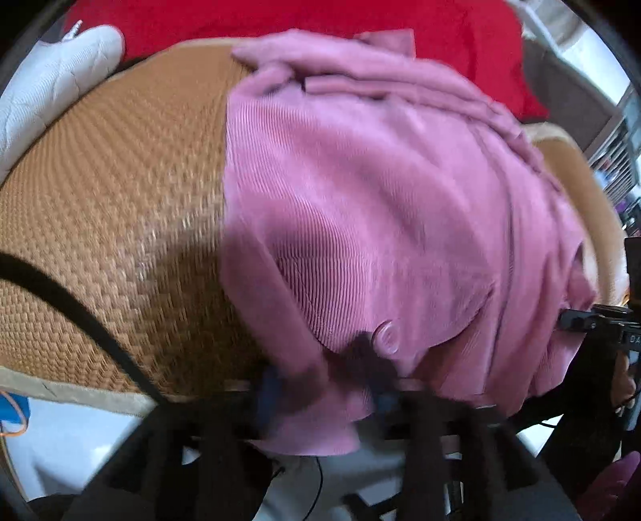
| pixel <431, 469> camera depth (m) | 0.039 |
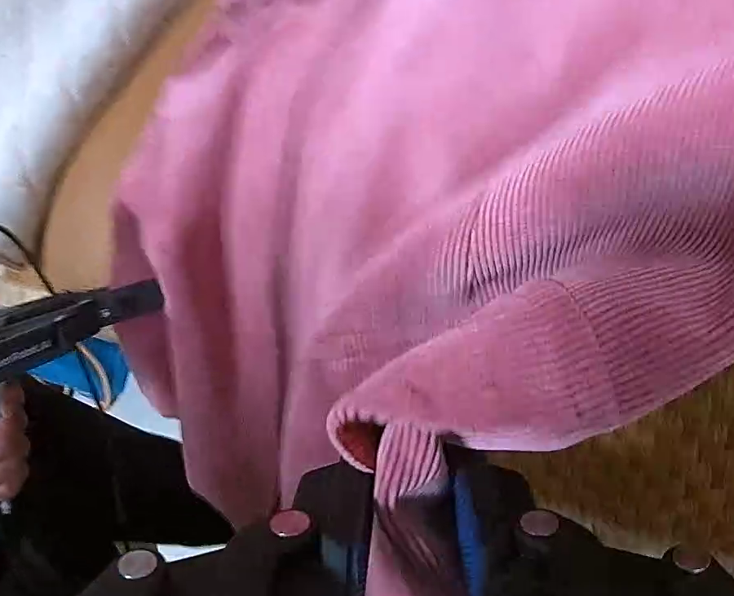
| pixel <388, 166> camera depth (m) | 0.146 |
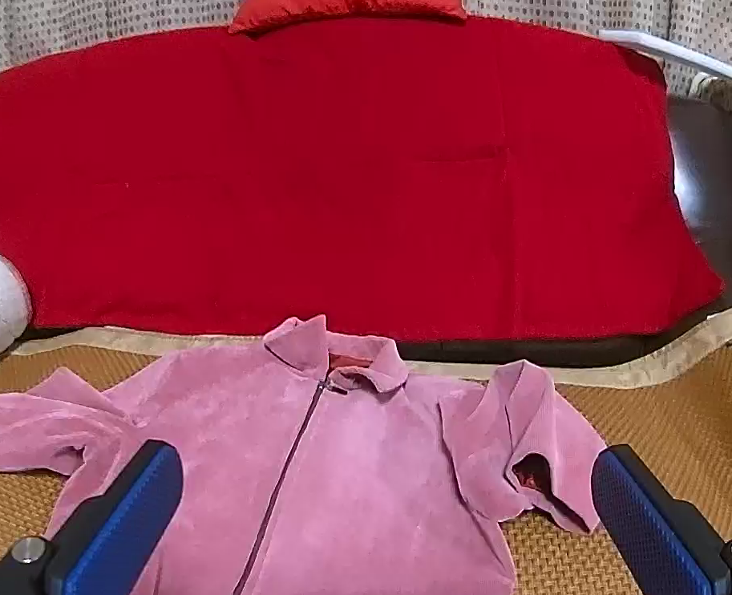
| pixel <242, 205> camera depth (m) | 0.661 |
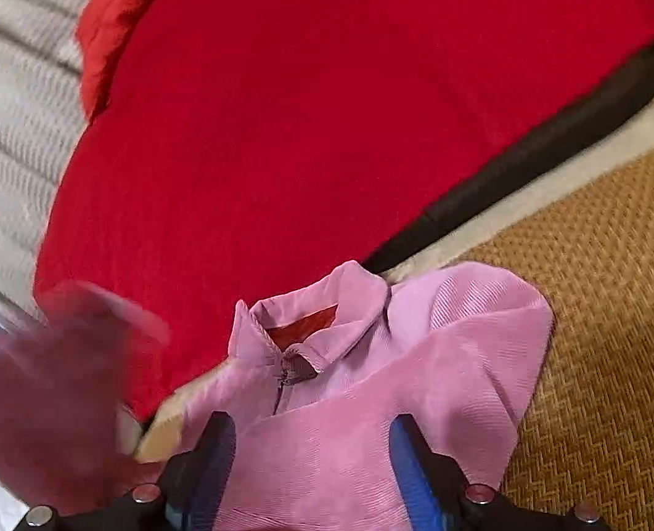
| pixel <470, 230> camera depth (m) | 0.293 |
